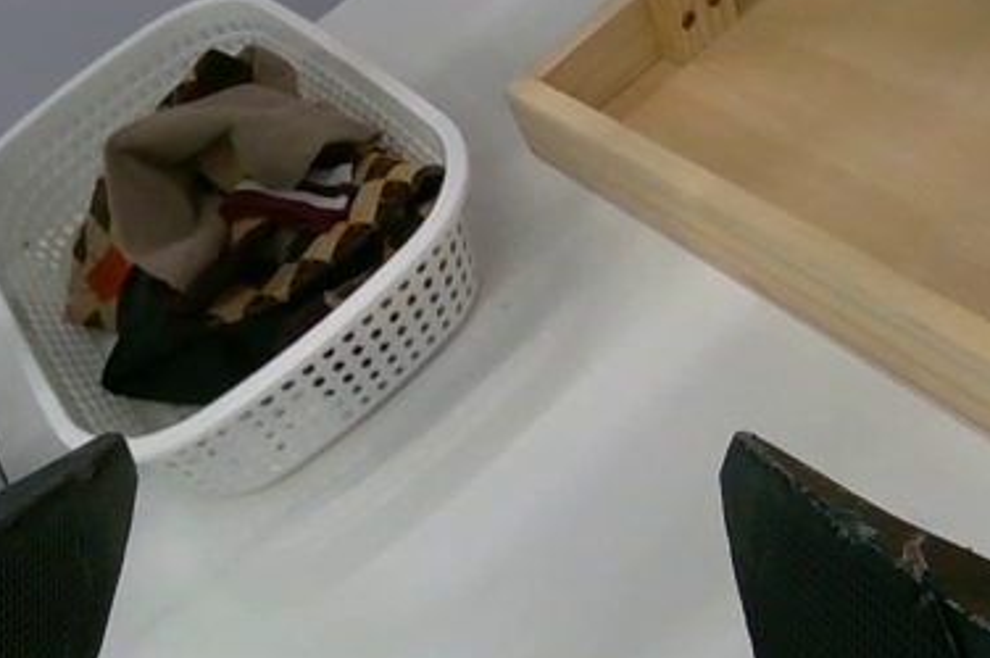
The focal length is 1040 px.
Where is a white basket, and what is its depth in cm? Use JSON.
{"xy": [325, 390], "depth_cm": 48.0}
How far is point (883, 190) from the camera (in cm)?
48.3
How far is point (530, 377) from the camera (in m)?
0.501
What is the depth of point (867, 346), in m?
0.427
